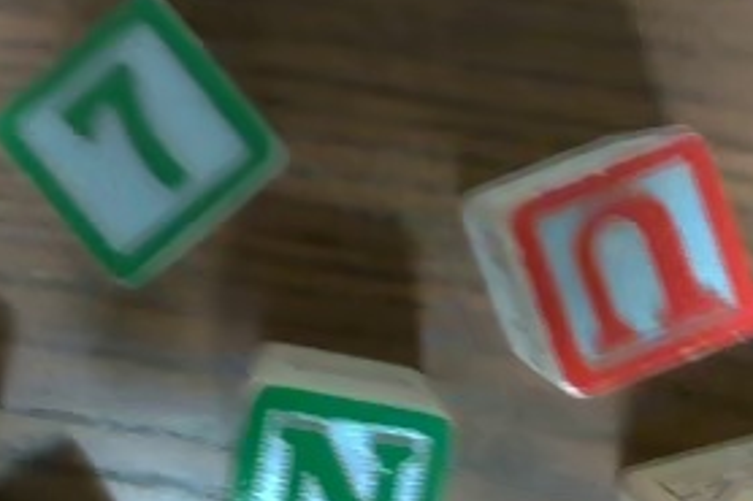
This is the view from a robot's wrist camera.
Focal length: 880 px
Tell me if the block at (136,136) would slide into a 1 cm opening without touching the sides. Yes or no? no
